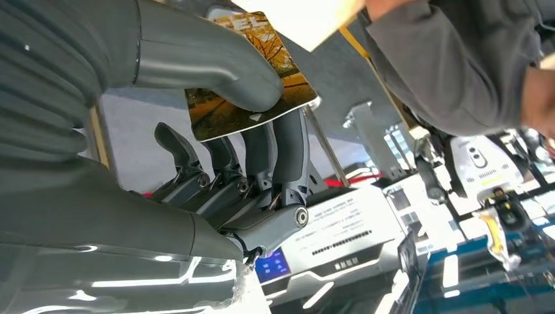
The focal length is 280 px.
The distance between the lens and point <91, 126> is 0.773 metres.
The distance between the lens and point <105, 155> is 0.759 metres.
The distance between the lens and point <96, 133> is 0.769 metres.
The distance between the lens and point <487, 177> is 1.575 metres.
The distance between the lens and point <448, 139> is 1.761 metres.
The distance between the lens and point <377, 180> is 3.548 metres.
